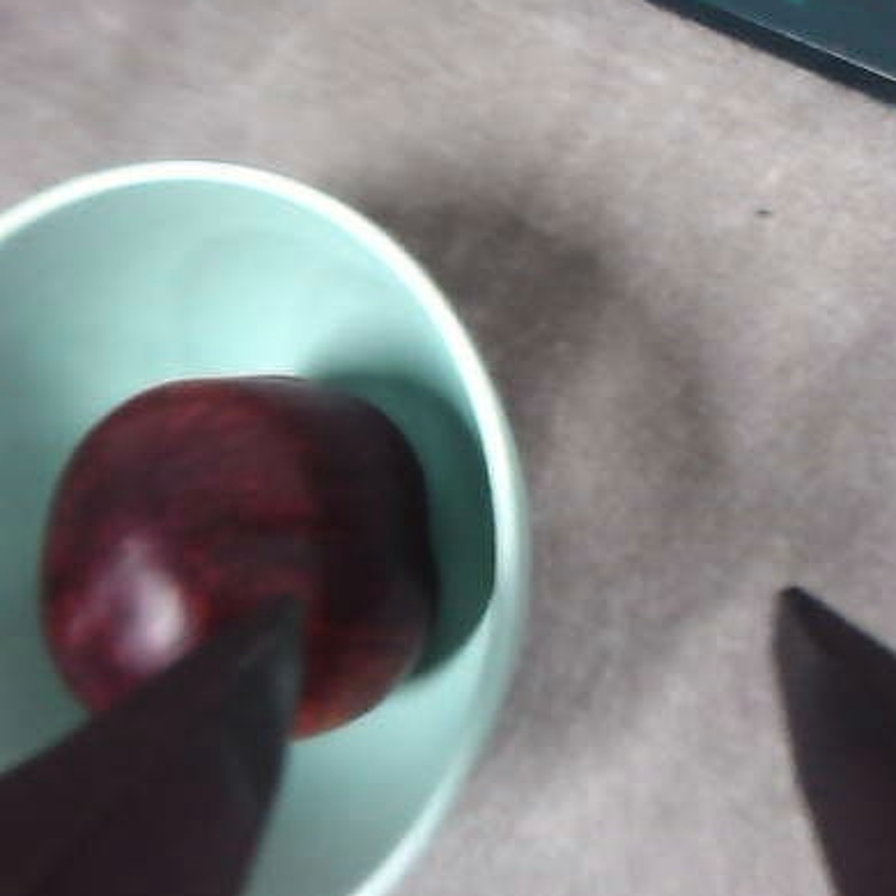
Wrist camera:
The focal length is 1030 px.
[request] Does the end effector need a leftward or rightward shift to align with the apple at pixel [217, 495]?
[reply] The apple at pixel [217, 495]? left.
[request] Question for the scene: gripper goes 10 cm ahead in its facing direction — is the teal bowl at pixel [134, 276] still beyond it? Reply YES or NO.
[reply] NO
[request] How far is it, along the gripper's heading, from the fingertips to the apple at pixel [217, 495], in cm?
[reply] Looks like 2.9 cm.
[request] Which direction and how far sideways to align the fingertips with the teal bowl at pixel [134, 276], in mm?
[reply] 68 mm to the left, approximately.
